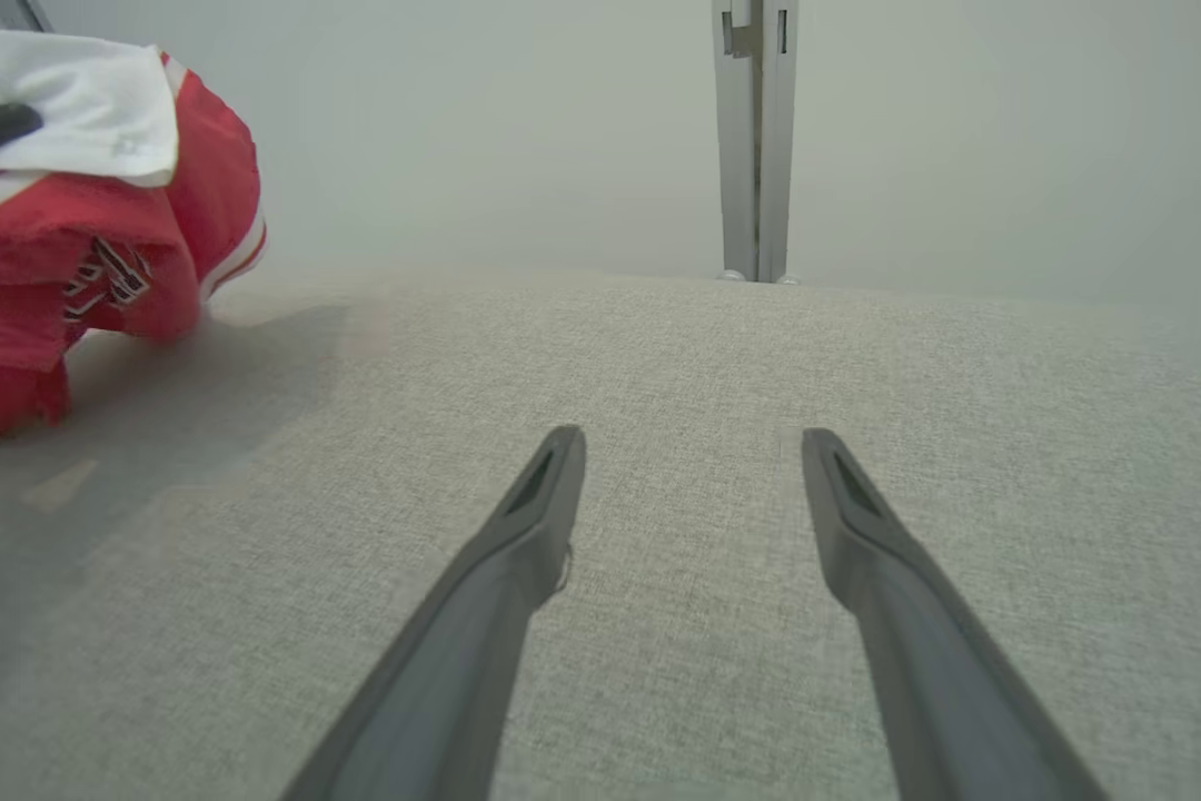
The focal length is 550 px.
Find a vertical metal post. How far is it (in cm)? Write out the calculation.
Pixel: (743, 134)
Opposite edges: (717, 141), (793, 141)
Span in the image = 793 - 717 = 76 px
True span ~ 7.9 cm
Distance = focal length * true span / span in the image = 550 * 7.9 / 76 = 57.2 cm
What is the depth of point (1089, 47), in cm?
45.0
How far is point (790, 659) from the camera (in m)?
0.151
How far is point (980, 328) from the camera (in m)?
0.292
